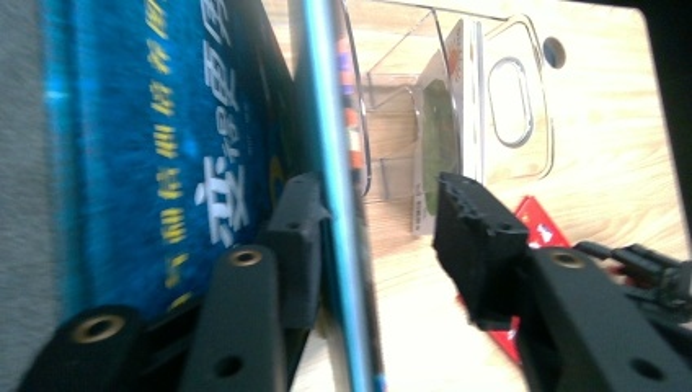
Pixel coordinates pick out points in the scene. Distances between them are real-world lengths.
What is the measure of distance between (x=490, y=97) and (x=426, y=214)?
0.419 ft

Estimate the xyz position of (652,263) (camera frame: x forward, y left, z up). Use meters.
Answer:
(0.435, -0.379, -0.084)

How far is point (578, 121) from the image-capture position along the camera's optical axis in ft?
1.74

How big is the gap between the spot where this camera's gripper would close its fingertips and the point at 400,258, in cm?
29.0

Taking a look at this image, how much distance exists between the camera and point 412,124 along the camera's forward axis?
1.355ft

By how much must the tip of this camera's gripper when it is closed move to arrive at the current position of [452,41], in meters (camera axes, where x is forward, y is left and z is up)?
(0.193, -0.082, 0.135)

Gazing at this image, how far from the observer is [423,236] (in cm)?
40.4

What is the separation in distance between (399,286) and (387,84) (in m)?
0.23

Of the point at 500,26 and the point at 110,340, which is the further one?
the point at 500,26

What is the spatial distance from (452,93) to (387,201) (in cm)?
13.8

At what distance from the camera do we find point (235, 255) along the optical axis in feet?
0.24

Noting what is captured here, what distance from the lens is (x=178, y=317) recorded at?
68 millimetres

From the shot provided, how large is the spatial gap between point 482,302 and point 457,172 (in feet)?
0.68

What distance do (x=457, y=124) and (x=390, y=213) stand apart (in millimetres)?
138

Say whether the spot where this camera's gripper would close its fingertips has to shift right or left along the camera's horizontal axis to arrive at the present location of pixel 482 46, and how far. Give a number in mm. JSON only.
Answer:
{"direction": "right", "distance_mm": 102}

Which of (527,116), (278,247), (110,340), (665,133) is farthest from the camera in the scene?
(665,133)

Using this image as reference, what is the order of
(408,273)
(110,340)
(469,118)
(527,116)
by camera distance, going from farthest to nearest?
(408,273), (527,116), (469,118), (110,340)

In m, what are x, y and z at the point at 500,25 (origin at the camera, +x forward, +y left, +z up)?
(0.313, -0.137, 0.152)

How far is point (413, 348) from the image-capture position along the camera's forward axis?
38.5 cm

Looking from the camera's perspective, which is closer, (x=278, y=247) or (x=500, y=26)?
(x=278, y=247)

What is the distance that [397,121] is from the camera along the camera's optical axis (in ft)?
1.33

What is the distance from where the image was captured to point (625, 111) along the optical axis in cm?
57.7

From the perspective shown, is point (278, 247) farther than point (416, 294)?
No

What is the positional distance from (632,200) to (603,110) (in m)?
0.15

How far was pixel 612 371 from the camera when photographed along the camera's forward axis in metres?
0.05

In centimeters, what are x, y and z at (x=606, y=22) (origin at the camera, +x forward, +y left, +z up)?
(58.1, -43.0, 28.7)

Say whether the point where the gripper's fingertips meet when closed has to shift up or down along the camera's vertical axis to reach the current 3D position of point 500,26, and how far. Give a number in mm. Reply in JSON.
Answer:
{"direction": "up", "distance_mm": 152}
